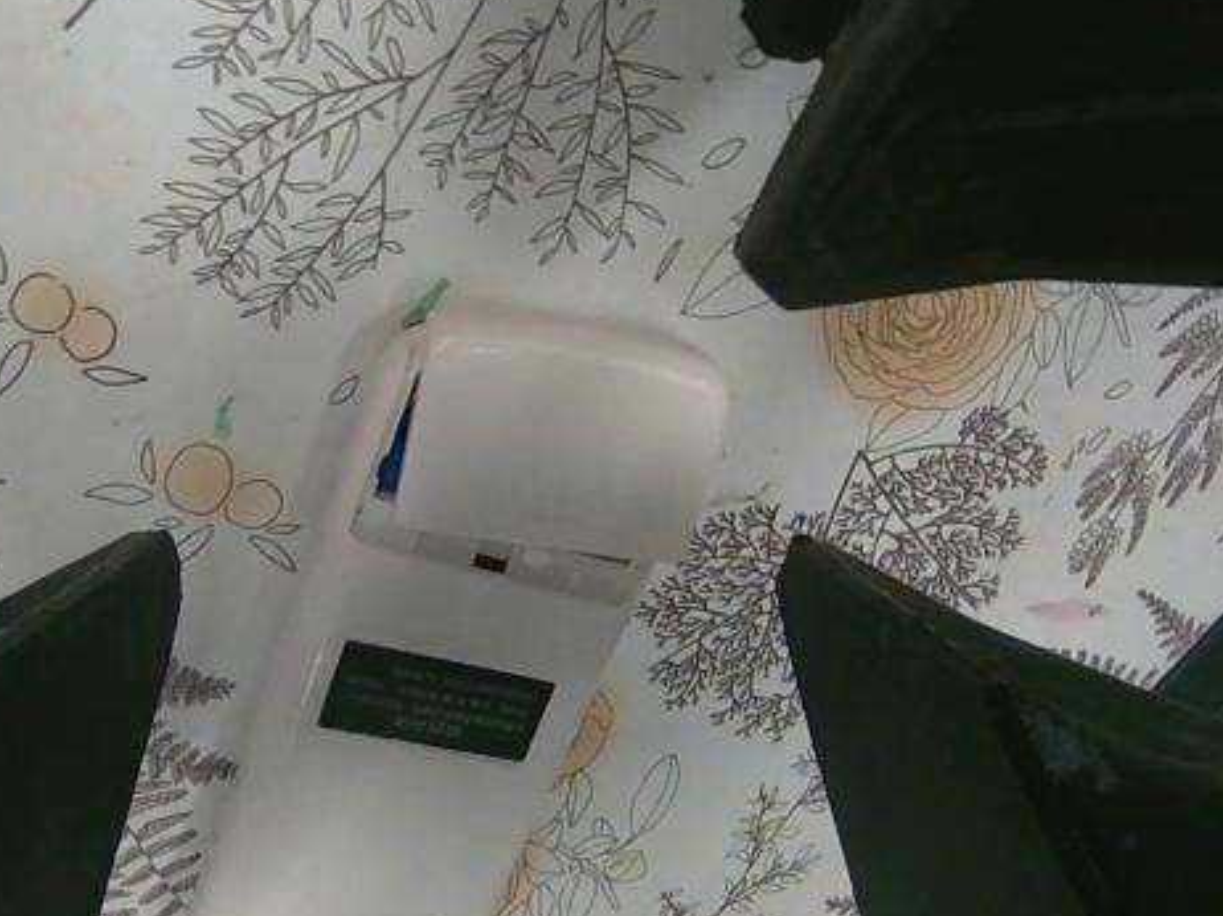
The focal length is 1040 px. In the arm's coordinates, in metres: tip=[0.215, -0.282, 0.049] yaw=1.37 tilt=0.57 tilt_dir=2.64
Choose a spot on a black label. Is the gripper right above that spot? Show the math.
Black label: pixel (390, 692)
Spot straight below the gripper: (466, 525)
Error right in the picture ≈ -0.013 m
Error up in the picture ≈ -0.030 m
Picture right, in the arm's axes = (cos(yaw), sin(yaw)) = (cos(1.37), sin(1.37)) = (0.199, 0.980)
Picture up, in the arm's axes = (-sin(yaw), cos(yaw)) = (-0.980, 0.199)
Move = error right × picture right + error up × picture up = -0.013 × (0.199, 0.980) + (-0.030) × (-0.980, 0.199) = (0.027, -0.019) m
New position = tip + move = (0.215, -0.282) + (0.027, -0.019) = (0.242, -0.301) m
Length of the move = √(0.027² + (-0.019)²) = 0.033 m
Lined up (within 0.02 m)? 0.033 ≥ 0.02, so no
